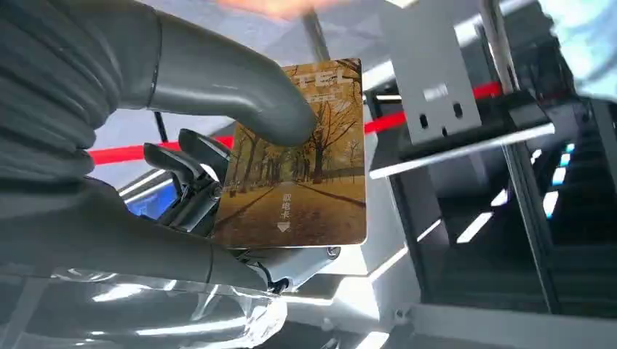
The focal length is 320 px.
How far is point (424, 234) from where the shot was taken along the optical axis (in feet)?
13.290

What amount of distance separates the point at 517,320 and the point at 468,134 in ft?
8.804

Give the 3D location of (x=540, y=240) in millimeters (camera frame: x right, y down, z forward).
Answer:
(2205, 606, 2972)

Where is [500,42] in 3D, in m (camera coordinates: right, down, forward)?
(0.710, -0.498, 1.153)

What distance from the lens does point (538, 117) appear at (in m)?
0.855

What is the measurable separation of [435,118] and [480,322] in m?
2.829

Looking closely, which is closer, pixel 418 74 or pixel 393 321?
pixel 418 74

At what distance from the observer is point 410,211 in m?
4.059

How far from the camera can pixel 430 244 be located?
13.447ft

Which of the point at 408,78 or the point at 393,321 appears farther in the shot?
the point at 393,321

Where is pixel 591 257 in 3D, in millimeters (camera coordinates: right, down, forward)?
(2480, 712, 2740)

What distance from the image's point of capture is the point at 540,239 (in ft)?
9.750

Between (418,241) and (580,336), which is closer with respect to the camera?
(580,336)

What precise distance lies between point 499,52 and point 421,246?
333.9 centimetres

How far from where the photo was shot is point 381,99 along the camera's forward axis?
386.5cm

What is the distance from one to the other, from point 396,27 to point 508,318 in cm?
292.0

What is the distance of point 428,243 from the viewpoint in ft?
13.473

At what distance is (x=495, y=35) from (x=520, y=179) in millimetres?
2260

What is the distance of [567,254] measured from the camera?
2.851 m

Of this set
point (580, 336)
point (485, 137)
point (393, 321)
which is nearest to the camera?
point (485, 137)

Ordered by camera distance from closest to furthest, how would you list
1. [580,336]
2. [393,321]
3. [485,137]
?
[485,137] → [580,336] → [393,321]

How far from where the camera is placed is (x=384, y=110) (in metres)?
3.896

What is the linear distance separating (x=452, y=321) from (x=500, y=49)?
9.414 feet
